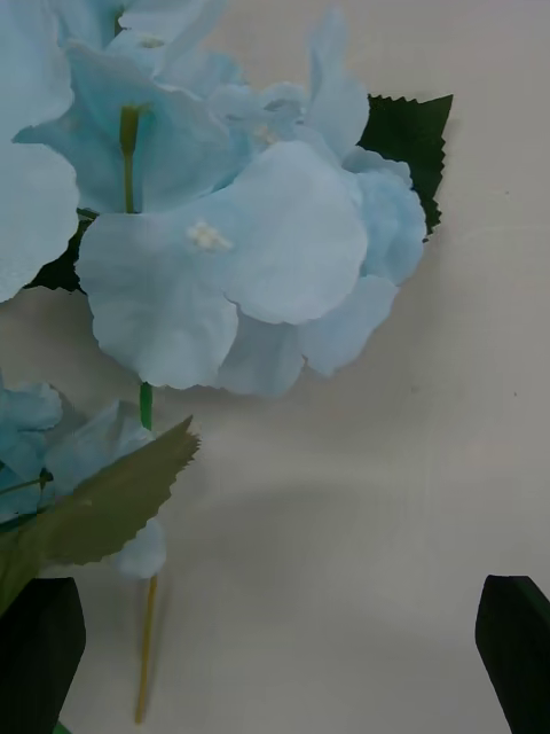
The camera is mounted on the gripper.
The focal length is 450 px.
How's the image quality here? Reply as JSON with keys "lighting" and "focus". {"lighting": "dim", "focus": "slightly soft"}
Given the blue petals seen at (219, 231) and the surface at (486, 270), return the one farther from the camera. the surface at (486, 270)
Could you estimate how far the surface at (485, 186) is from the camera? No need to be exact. around 17 centimetres
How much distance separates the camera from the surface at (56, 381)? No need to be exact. around 20 centimetres
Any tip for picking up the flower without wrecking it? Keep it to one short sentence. Grip it by the stem with light force so the thin petals don't get crushed.
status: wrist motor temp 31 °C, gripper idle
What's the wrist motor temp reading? 31 °C
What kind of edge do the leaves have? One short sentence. The leaves have jagged, saw-toothed edges.
